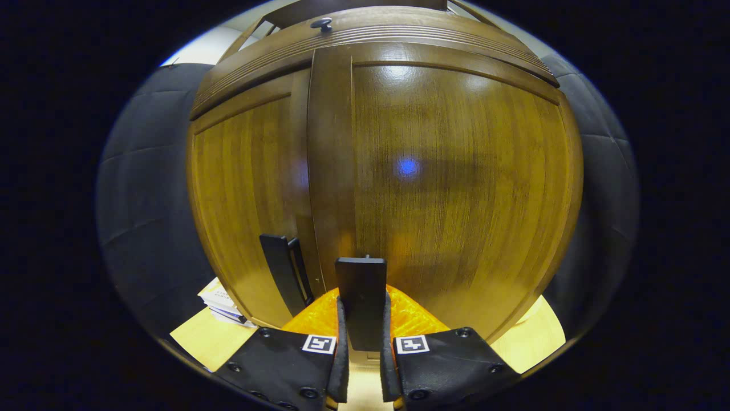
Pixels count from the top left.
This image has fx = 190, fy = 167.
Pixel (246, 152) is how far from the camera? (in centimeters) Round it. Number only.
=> 16
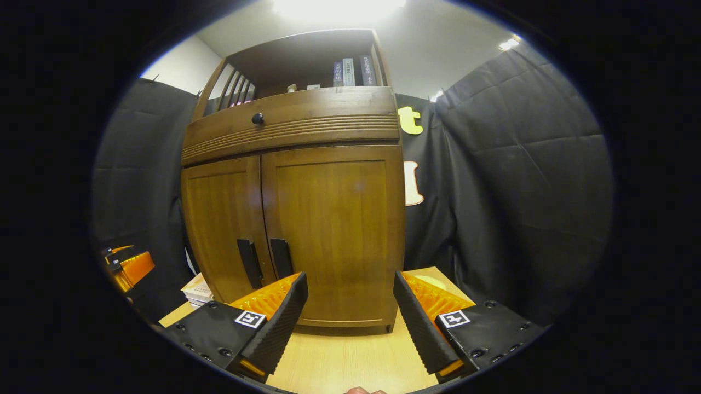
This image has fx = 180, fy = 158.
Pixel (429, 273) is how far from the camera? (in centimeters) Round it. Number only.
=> 75
